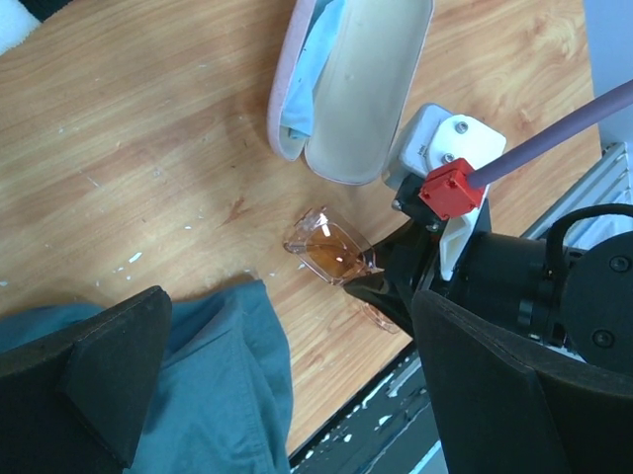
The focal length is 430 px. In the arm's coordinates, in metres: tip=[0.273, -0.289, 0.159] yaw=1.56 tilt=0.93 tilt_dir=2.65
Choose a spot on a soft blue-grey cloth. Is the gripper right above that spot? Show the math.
Soft blue-grey cloth: at (220, 409)
Where the gripper would land: (167, 251)
Error right in the picture: about 0.029 m
Error up in the picture: about -0.105 m
Picture right, in the arm's axes = (cos(yaw), sin(yaw)) = (cos(1.56), sin(1.56)) = (0.011, 1.000)
Picture up, in the arm's axes = (-sin(yaw), cos(yaw)) = (-1.000, 0.011)
Move = error right * picture right + error up * picture up = 0.029 * (0.011, 1.000) + (-0.105) * (-1.000, 0.011) = (0.105, 0.028) m
Goal = tip + move = (0.273, -0.289) + (0.105, 0.028) = (0.378, -0.261) m
Length of the move = sqrt(0.105^2 + 0.028^2) = 0.109 m
Lined up (within 0.02 m)? 0.109 >= 0.02, so no
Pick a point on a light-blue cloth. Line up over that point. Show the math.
Light-blue cloth: at (299, 109)
Where the gripper would land: (167, 251)
Error right in the picture: about 0.075 m
Error up in the picture: about 0.094 m
Picture right, in the arm's axes = (cos(yaw), sin(yaw)) = (cos(1.56), sin(1.56)) = (0.011, 1.000)
Picture up, in the arm's axes = (-sin(yaw), cos(yaw)) = (-1.000, 0.011)
Move = error right * picture right + error up * picture up = 0.075 * (0.011, 1.000) + 0.094 * (-1.000, 0.011) = (-0.093, 0.076) m
Goal = tip + move = (0.273, -0.289) + (-0.093, 0.076) = (0.180, -0.213) m
Length of the move = sqrt((-0.093)^2 + 0.076^2) = 0.120 m
Lined up before the move (within 0.02 m)? 0.120 >= 0.02, so no
